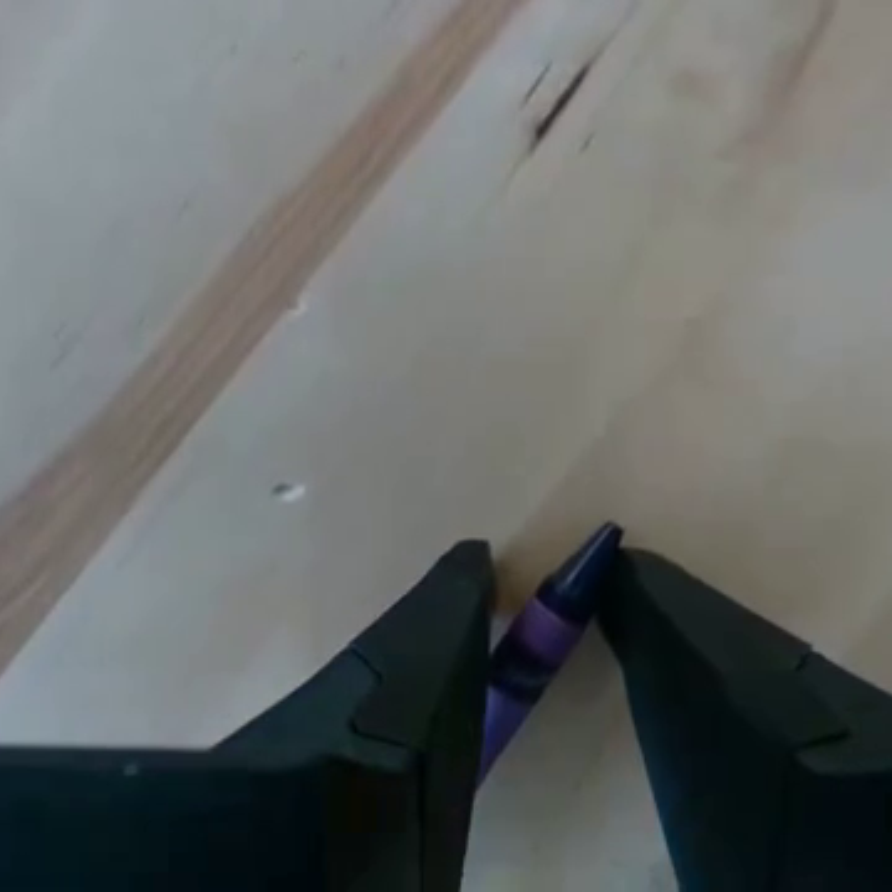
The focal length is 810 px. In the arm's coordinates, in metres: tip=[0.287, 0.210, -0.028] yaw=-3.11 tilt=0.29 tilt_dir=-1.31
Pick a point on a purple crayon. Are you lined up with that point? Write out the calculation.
Purple crayon: pixel (536, 650)
Spot straight below the gripper: (565, 592)
Offset right in the picture ≈ -0.003 m
Offset up in the picture ≈ -0.001 m
Picture right, in the arm's axes = (cos(yaw), sin(yaw)) = (cos(-3.11), sin(-3.11)) = (-1.000, -0.032)
Picture up, in the arm's axes = (-sin(yaw), cos(yaw)) = (0.032, -1.000)
Move = offset right × picture right + offset up × picture up = -0.003 × (-1.000, -0.032) + (-0.001) × (0.032, -1.000) = (0.003, 0.001) m
Target = tip + move = (0.287, 0.210) + (0.003, 0.001) = (0.290, 0.211) m
Length of the move = √(0.003² + 0.001²) = 0.003 m
Lined up (within 0.02 m)? 0.003 < 0.02, so yes
